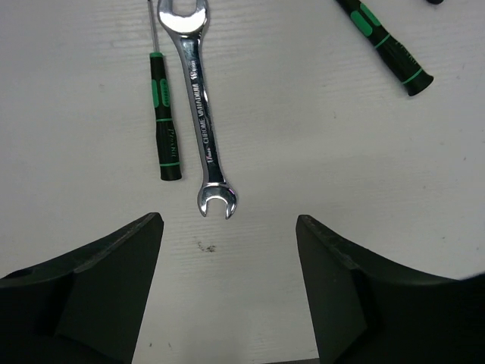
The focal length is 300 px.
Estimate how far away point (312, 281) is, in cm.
12.1
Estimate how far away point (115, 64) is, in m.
0.226
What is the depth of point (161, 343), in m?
0.294
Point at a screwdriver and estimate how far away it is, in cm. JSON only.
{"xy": [167, 147], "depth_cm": 22.9}
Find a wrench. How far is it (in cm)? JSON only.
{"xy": [186, 30], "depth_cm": 21.7}
